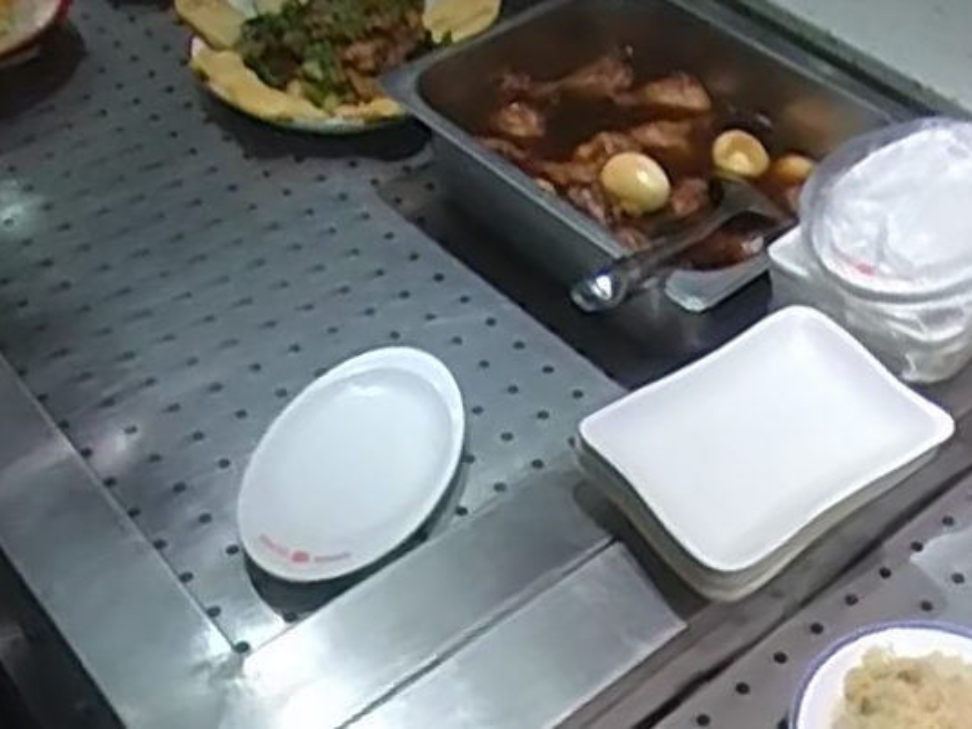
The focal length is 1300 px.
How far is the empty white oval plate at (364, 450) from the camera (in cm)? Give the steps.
Opposite edges: (449, 369), (255, 564)
Physical size: about 16.7 cm
Apparent size = sqrt((449 - 255)^2 + (564 - 369)^2) = 275 px
Depth = focal length * physical size / apparent size = 1300 * 16.7 / 275 = 78.9 cm
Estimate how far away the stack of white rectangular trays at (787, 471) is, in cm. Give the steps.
Opposite edges: (636, 529), (872, 354)
Physical size: about 15.6 cm
Apparent size = sqrt((872 - 636)^2 + (529 - 354)^2) = 294 px
Depth = focal length * physical size / apparent size = 1300 * 15.6 / 294 = 69.0 cm
